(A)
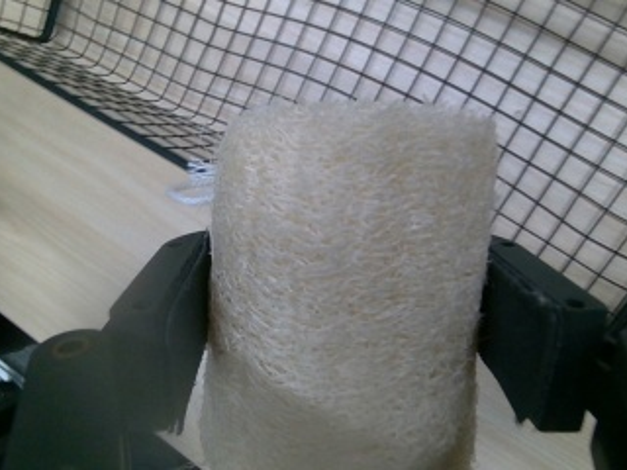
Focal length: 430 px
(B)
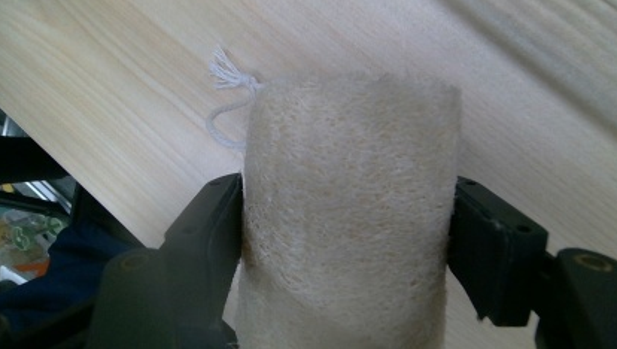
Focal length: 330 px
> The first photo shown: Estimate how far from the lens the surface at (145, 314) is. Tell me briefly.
2.7 inches.
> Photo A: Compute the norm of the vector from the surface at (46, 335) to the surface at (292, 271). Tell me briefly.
Just about 12.4 inches.
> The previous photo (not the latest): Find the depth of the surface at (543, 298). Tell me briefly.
Maybe 2.8 inches.
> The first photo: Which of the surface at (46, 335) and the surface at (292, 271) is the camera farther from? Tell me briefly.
the surface at (46, 335)
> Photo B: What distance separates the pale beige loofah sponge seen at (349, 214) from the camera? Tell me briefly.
2.9 inches.
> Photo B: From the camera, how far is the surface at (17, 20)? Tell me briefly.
About 7.1 inches.
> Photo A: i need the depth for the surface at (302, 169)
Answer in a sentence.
It's about 2.8 inches away.
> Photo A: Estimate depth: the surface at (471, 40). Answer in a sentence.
I'd say 7.8 inches.
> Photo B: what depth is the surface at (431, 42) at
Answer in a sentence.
It's 4.6 inches away.
